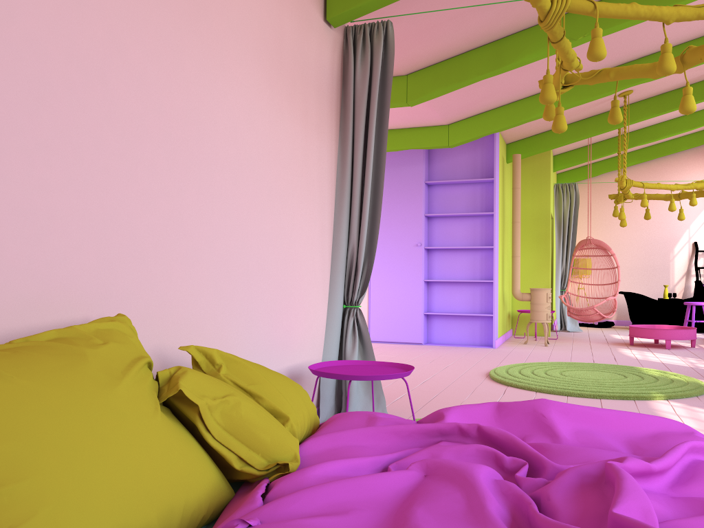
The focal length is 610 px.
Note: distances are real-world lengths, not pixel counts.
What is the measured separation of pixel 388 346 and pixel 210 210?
6.04 metres

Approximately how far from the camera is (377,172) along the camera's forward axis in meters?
4.29

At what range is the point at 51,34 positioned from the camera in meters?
1.96

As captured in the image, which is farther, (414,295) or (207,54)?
(414,295)

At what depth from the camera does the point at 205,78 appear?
2.77 m

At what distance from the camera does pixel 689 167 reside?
12403mm

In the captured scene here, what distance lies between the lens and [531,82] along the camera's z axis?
23.0ft

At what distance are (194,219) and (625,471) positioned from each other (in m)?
1.96

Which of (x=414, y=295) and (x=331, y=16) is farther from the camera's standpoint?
(x=414, y=295)

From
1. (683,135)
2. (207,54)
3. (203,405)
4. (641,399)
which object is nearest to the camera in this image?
(203,405)

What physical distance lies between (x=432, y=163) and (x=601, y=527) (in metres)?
7.87

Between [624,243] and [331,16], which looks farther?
[624,243]

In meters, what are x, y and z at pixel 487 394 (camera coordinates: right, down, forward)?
(1.12, 1.02, 5.04)

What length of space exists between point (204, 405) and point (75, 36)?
1.31 metres

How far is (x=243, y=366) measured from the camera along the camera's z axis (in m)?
2.35

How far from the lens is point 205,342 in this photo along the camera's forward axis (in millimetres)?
2784

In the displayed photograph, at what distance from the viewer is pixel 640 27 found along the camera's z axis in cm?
616

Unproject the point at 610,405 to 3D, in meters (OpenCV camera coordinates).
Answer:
(1.96, 1.02, 4.62)

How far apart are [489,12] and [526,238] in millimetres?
5825

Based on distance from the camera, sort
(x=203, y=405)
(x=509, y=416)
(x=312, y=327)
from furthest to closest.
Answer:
(x=312, y=327) > (x=509, y=416) > (x=203, y=405)

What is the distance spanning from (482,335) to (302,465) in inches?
277

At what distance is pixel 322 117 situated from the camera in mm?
4037

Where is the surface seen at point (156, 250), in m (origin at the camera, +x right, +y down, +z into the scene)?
(-0.79, -0.08, 2.45)
